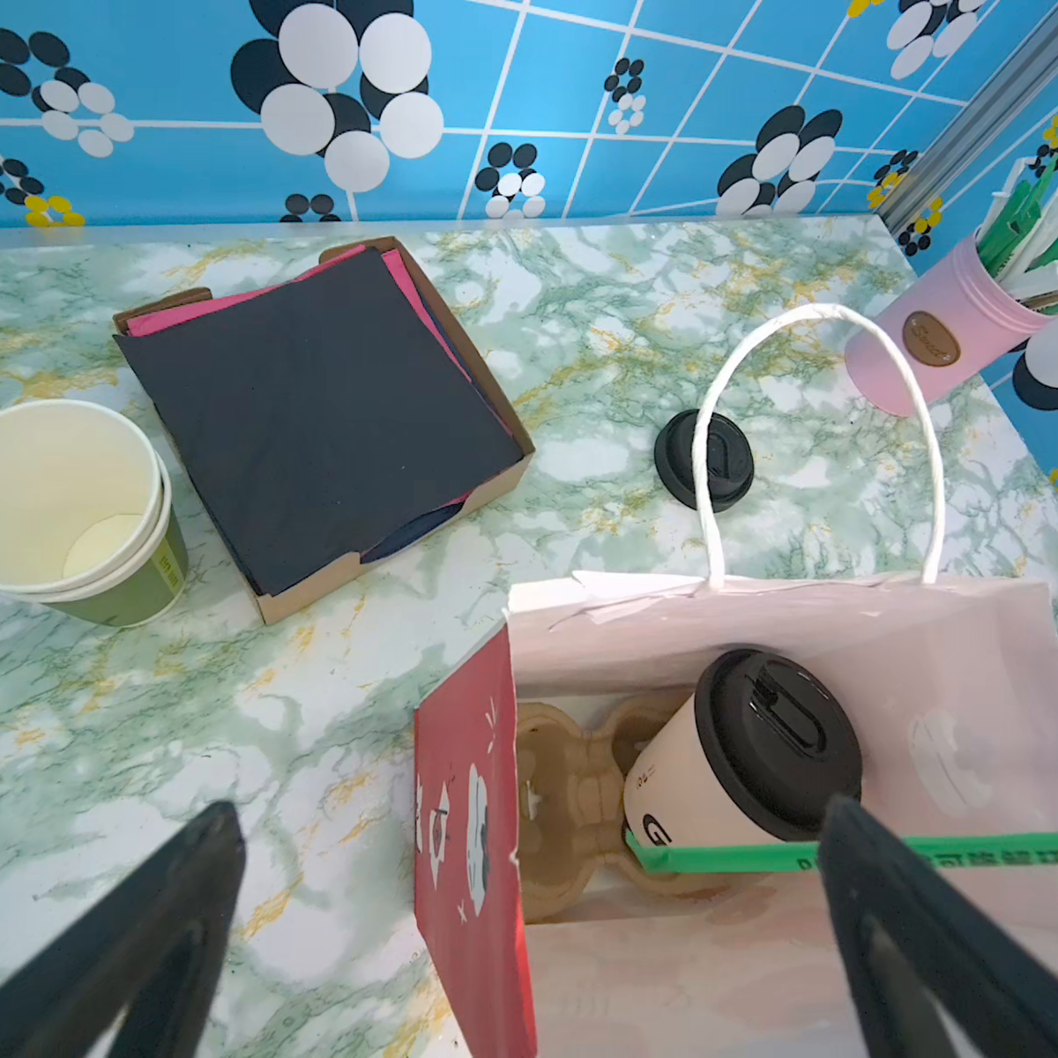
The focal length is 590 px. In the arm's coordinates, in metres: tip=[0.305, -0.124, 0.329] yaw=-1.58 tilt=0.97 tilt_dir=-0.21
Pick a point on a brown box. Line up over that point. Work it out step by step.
Brown box: pixel (342, 570)
Where the gripper would land: (375, 823)
Offset right in the picture: about -0.039 m
Offset up in the picture: about 0.139 m
Picture right, in the arm's axes = (cos(yaw), sin(yaw)) = (cos(-1.58), sin(-1.58)) = (-0.009, -1.000)
Picture up, in the arm's axes = (-sin(yaw), cos(yaw)) = (1.000, -0.009)
Move = offset right * picture right + offset up * picture up = -0.039 * (-0.009, -1.000) + 0.139 * (1.000, -0.009) = (0.139, 0.038) m
Target = tip + move = (0.305, -0.124) + (0.139, 0.038) = (0.444, -0.086) m
Length of the move = sqrt(0.139^2 + 0.038^2) = 0.144 m
Lined up before moving (within 0.02 m)? 0.144 >= 0.02, so no
